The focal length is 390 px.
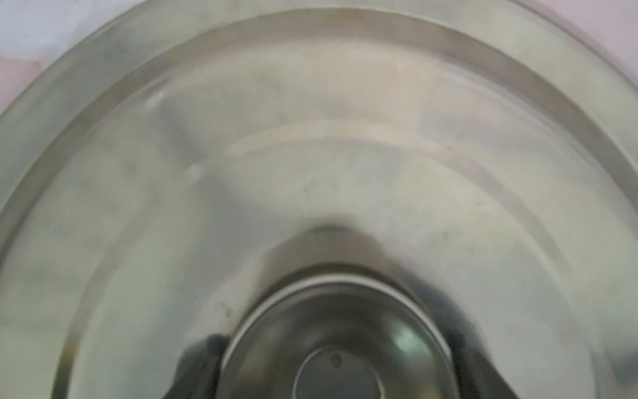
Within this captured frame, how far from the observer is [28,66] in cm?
14.6

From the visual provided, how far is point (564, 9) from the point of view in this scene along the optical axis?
13.7 centimetres

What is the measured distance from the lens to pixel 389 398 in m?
0.10

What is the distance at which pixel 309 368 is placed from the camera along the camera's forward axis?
10.4cm

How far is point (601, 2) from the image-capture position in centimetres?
13.6

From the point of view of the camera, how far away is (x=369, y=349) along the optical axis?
10.2 centimetres

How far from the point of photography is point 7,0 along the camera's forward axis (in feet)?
0.47

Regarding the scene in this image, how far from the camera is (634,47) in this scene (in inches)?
5.40

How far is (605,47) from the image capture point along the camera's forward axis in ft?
0.45
